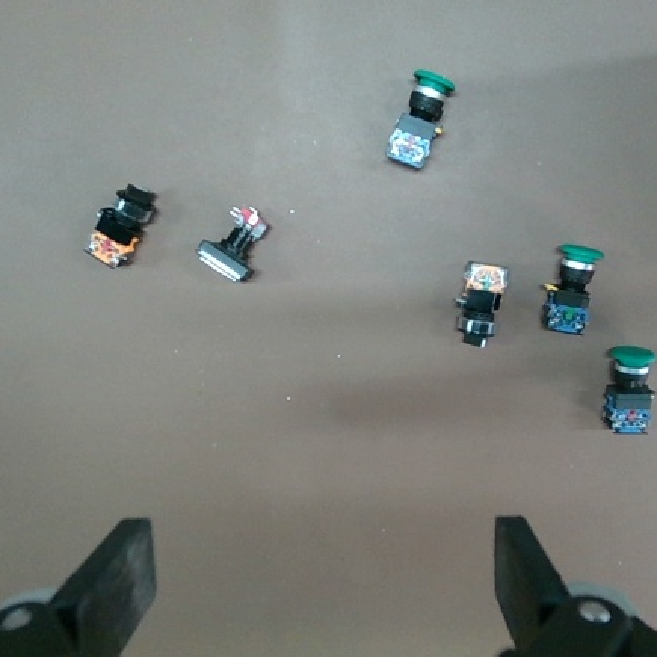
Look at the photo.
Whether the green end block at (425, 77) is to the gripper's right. yes
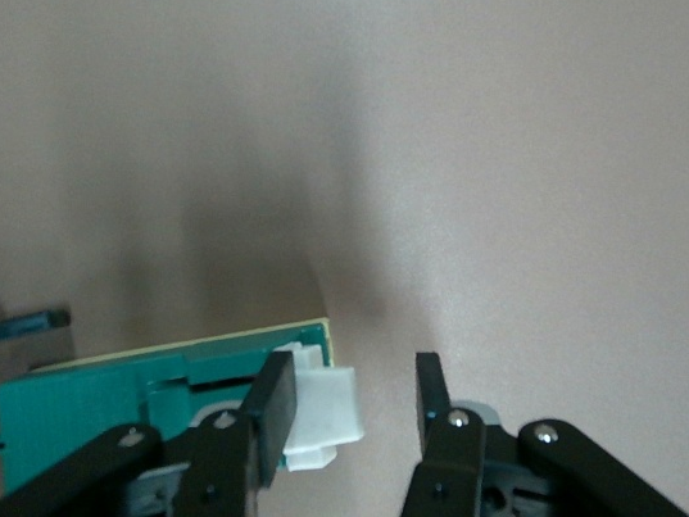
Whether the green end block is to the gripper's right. no
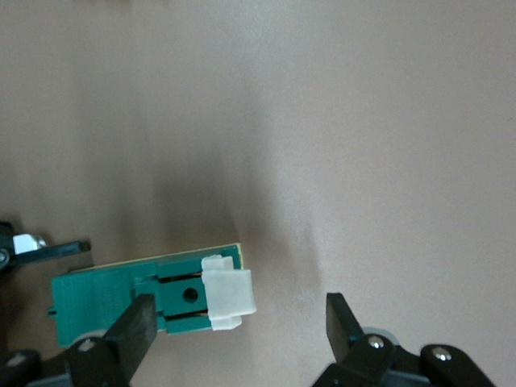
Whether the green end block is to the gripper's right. no
